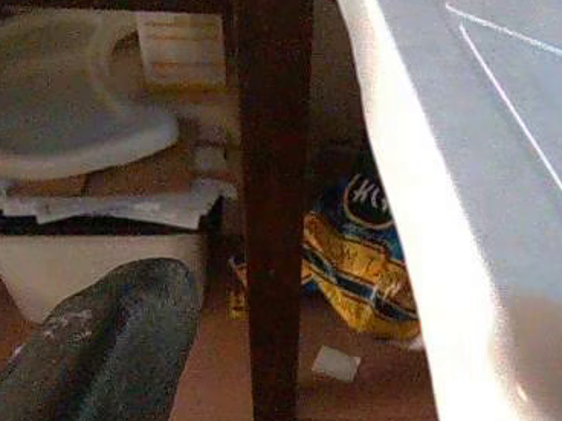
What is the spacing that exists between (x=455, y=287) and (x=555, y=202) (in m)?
0.03

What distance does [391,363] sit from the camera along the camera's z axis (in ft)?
2.95

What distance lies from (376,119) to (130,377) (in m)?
0.18

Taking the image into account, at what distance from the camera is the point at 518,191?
145 millimetres

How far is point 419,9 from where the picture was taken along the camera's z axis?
246mm

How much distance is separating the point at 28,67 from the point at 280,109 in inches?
22.08

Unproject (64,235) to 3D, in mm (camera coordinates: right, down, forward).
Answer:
(-291, 36, 885)

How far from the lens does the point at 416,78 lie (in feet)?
0.64

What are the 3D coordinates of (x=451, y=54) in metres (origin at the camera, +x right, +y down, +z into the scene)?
(0.058, -0.053, 0.212)

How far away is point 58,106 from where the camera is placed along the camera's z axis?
918mm

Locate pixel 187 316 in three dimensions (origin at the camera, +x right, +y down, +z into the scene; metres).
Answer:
(-0.015, 0.017, 0.102)

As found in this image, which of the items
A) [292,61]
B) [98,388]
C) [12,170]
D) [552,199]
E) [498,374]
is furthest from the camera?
[12,170]

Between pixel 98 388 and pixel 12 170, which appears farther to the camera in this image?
pixel 12 170

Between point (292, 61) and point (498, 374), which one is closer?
point (498, 374)

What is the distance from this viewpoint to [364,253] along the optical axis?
0.92 m

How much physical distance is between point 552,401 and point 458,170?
6.8 cm

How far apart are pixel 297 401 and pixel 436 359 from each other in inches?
30.07

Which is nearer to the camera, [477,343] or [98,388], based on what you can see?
[98,388]

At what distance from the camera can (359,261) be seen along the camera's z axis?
0.92m

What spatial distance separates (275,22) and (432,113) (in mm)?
339

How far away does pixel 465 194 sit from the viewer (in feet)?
0.47

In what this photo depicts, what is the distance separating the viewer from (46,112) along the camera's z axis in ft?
2.99

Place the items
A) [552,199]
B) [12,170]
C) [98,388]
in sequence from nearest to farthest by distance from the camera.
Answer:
[98,388] → [552,199] → [12,170]
